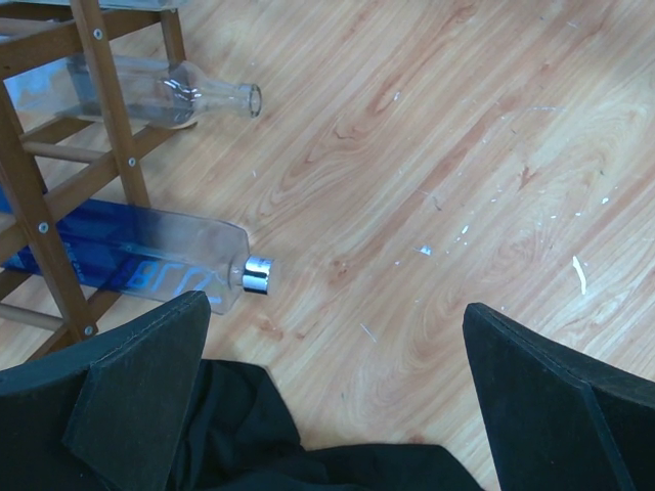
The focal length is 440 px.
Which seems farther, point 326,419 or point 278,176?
point 278,176

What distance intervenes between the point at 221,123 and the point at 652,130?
42.0cm

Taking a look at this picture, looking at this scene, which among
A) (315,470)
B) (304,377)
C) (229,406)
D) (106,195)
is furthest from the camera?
(106,195)

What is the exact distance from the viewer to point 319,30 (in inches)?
18.73

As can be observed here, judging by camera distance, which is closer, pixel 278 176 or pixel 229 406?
pixel 229 406

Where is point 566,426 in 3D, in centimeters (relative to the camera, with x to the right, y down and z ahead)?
(4.4, 3.3, 7.9)

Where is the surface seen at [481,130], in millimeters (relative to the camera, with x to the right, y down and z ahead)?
(149, -111, 424)

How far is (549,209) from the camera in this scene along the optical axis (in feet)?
1.310

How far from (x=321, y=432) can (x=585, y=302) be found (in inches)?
10.39

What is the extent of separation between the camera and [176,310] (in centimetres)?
12.3

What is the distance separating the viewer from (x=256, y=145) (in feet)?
1.536

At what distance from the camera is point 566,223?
0.394 meters

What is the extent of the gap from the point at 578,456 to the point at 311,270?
36.4cm

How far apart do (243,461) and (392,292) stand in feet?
0.650

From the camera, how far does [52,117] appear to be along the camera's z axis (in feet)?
1.485

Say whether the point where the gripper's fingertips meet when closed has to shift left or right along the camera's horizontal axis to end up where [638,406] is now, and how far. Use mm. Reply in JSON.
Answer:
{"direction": "right", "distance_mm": 43}

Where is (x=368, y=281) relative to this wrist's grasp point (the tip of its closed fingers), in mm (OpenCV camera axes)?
(37, 15, 272)

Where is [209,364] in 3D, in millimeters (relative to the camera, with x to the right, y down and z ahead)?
(-104, 105, 389)

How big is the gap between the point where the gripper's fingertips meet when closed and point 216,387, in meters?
0.268

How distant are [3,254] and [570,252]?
1.459 ft

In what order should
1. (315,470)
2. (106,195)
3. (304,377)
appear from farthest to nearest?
(106,195) > (304,377) > (315,470)

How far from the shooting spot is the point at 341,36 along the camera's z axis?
0.469m

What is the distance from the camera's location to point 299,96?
0.468 meters

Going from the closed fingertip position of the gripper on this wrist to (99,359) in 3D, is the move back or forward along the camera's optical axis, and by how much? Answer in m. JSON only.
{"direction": "back", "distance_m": 0.063}

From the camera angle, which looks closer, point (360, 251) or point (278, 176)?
point (360, 251)

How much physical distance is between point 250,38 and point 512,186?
0.322 meters

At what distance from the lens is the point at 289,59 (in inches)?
18.78
